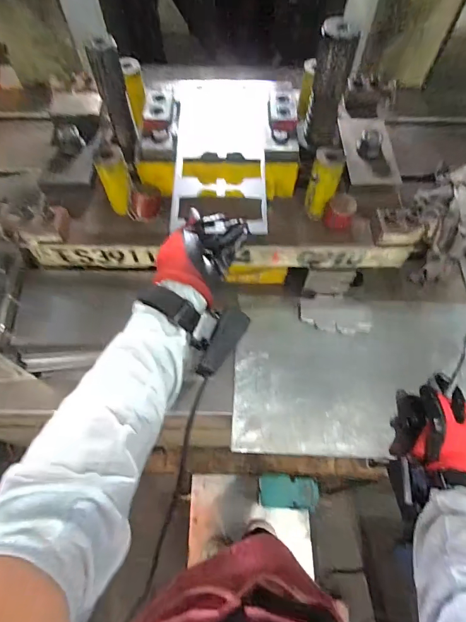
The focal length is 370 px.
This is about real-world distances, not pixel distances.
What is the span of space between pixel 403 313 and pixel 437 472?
27.0cm

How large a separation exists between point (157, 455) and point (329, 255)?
0.991 m

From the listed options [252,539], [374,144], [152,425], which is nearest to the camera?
[152,425]

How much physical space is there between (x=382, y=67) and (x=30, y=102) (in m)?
0.867

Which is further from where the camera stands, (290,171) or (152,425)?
(290,171)

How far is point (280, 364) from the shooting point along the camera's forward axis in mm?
594

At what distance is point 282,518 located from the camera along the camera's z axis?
1.206 metres

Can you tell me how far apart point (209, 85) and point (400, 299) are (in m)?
0.477

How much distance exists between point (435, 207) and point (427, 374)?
35.1 cm

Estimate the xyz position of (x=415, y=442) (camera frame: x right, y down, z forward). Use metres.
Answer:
(0.250, 0.181, 0.502)

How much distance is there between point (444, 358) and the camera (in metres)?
0.598

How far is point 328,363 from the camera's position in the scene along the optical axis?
60.0cm

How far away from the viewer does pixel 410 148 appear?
85.7cm

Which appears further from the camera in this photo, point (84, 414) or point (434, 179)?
point (434, 179)

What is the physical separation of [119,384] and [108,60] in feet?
1.397

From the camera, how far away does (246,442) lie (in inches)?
21.23

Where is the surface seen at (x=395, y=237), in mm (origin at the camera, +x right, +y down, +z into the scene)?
(233, -105, 525)

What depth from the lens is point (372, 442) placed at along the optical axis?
1.755ft

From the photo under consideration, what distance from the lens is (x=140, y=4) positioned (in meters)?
1.782

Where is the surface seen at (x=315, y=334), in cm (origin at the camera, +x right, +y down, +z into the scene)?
(13.9, 3.9, 61.6)

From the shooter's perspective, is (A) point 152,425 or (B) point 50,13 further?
(B) point 50,13

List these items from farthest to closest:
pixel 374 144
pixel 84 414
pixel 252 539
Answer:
pixel 252 539 > pixel 374 144 > pixel 84 414

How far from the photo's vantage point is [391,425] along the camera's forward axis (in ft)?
1.810
